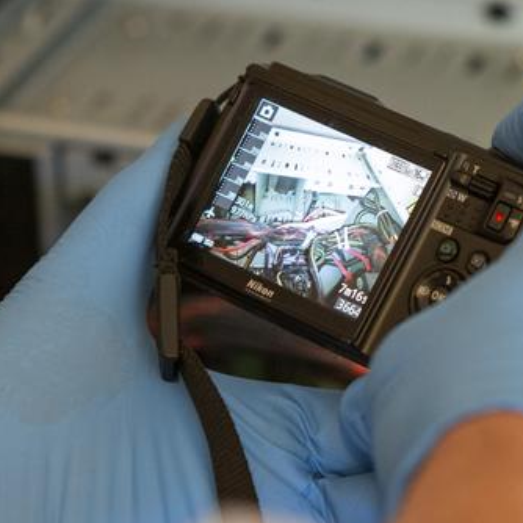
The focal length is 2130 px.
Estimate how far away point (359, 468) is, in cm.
67.3
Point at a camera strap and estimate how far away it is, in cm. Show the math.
Position in the image: (176, 346)
Opposite edges: (201, 102), (220, 503)
Apparent size = √((220 − 201)² + (503 − 102)²) = 401 px
Actual size ≈ 12.5 cm
Distance from the camera = focal length × actual size ÷ apparent size = 2130 × 12.5 ÷ 401 = 66.4 cm
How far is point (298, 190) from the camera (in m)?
0.681
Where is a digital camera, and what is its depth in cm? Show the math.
Position in the image: (334, 209)
Opposite edges: (174, 187), (515, 234)
Apparent size = √((515 − 174)² + (234 − 187)²) = 344 px
Actual size ≈ 11.0 cm
Distance from the camera = focal length × actual size ÷ apparent size = 2130 × 11.0 ÷ 344 = 68.1 cm
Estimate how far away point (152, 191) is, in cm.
70.3
